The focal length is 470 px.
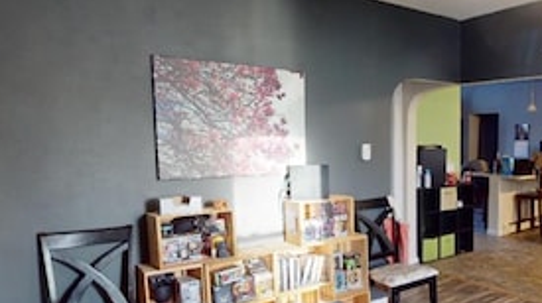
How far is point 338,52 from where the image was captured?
388cm

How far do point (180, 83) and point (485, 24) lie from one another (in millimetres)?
2810

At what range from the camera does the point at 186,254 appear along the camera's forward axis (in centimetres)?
315

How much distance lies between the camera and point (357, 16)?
396cm

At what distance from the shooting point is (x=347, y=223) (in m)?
3.60

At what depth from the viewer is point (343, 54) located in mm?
3908

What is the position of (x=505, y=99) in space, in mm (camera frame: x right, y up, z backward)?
(4518, 1053, -8311)

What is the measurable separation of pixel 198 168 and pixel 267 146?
0.50m

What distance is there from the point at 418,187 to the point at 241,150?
2526mm

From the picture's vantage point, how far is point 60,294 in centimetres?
309

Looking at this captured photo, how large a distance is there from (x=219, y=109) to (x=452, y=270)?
3142 mm

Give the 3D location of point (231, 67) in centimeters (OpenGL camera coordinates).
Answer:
(-21, 56, -348)

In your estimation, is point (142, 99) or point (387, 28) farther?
point (387, 28)

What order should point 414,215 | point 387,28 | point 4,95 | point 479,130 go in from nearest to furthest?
point 4,95 < point 387,28 < point 414,215 < point 479,130

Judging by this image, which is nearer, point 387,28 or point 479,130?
point 387,28

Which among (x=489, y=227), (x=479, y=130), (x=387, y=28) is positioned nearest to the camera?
(x=387, y=28)

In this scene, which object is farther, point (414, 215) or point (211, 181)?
point (414, 215)

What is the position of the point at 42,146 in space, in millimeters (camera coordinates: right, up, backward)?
(-1172, 3, -3088)

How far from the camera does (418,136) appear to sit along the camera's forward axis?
5.63 m

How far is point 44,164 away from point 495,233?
571 cm

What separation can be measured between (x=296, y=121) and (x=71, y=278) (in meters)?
1.74

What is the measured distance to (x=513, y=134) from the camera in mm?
8092

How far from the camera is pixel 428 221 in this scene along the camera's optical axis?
5.26 m
